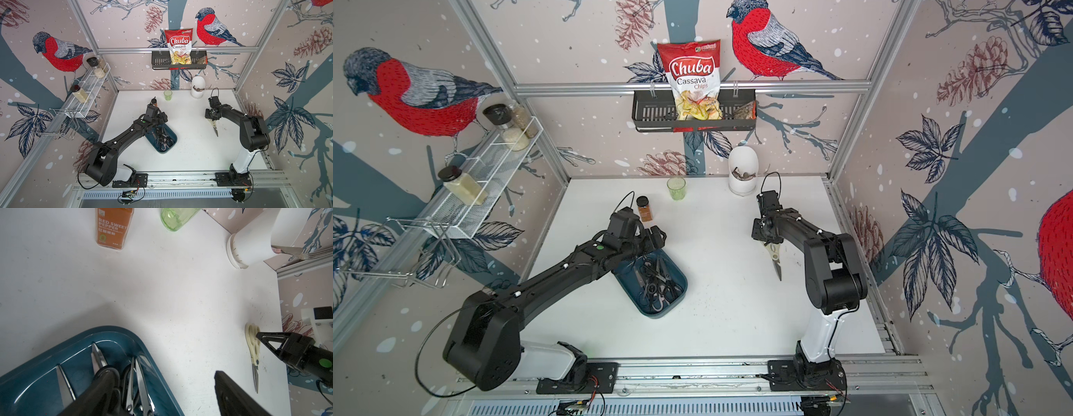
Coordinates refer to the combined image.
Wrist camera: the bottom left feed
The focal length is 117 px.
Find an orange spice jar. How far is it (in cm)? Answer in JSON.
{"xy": [111, 227], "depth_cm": 16.3}
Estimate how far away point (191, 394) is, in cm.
25.0
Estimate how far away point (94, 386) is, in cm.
7.4
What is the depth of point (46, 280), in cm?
16.1
